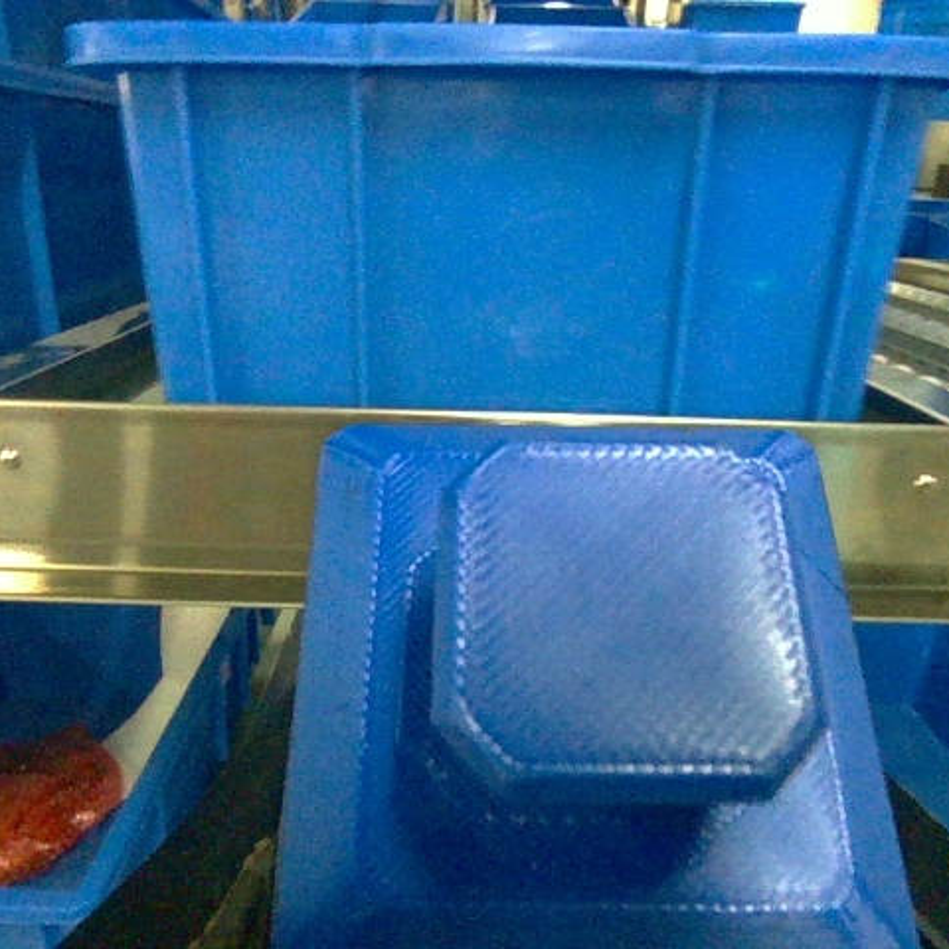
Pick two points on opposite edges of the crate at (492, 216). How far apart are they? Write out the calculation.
Real span ≈ 30.7 cm
Opposite edges: (136, 207), (899, 228)
Span in pixels = √((899 - 136)² + (228 - 207)²) = 763 px
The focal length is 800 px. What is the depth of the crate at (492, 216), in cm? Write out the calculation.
Depth = focal length × real span / span in pixels = 800 × 30.7 / 763 = 32.2 cm
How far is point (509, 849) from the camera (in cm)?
6.1
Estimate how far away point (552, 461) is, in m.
0.065
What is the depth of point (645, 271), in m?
0.325
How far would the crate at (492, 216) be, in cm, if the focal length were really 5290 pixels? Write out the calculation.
Depth = focal length × real span / span in pixels = 5290 × 30.7 / 763 = 212.8 cm
